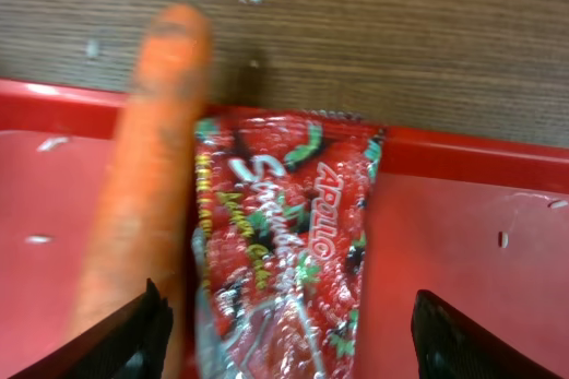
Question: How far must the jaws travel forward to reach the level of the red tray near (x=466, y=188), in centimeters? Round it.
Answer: 5 cm

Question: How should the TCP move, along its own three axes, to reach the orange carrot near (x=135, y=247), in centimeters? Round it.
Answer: 4 cm to the left / 1 cm up / 1 cm forward

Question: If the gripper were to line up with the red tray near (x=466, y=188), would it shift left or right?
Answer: Right

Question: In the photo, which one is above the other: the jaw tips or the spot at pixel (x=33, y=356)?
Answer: The jaw tips

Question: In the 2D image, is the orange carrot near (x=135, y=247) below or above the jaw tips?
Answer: Above

